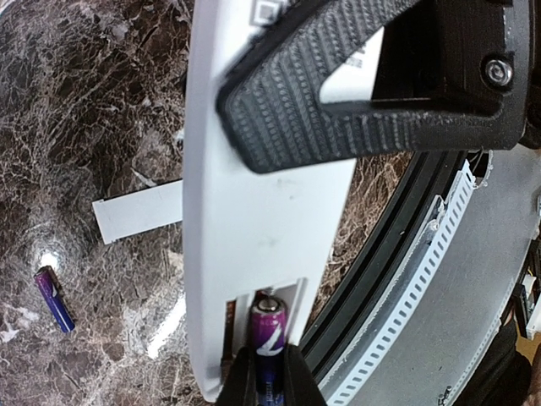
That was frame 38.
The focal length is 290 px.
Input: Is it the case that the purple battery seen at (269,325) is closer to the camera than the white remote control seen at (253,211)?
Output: nope
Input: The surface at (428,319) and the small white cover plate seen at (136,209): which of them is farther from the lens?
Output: surface at (428,319)
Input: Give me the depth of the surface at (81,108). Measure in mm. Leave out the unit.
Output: 142
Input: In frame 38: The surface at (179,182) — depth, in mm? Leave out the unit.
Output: 169
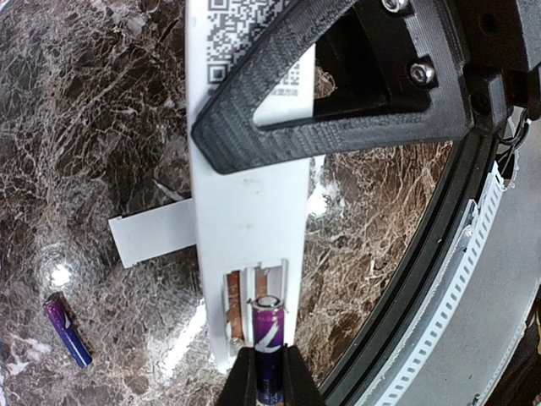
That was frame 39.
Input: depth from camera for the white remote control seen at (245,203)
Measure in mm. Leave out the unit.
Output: 84
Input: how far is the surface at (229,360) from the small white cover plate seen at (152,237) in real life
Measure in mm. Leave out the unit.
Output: 72
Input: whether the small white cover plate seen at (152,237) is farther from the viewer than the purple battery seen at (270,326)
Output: yep
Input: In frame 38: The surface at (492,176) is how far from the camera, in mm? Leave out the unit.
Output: 327
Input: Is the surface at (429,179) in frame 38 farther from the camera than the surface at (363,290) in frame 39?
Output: yep
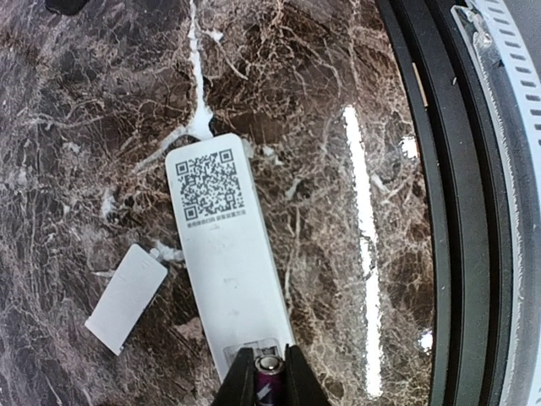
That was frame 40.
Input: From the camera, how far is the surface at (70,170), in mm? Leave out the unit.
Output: 146
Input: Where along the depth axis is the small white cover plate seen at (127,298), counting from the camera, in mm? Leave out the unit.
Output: 133
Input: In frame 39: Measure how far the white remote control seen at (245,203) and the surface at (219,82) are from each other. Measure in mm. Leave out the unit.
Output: 35
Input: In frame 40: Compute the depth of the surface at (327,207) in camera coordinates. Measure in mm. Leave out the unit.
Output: 135
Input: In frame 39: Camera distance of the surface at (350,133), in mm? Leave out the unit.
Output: 73
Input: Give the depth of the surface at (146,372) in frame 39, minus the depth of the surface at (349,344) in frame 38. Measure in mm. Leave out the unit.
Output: -102
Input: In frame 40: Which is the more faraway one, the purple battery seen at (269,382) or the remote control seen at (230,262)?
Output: remote control
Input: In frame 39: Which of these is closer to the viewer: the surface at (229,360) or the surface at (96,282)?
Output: surface at (229,360)
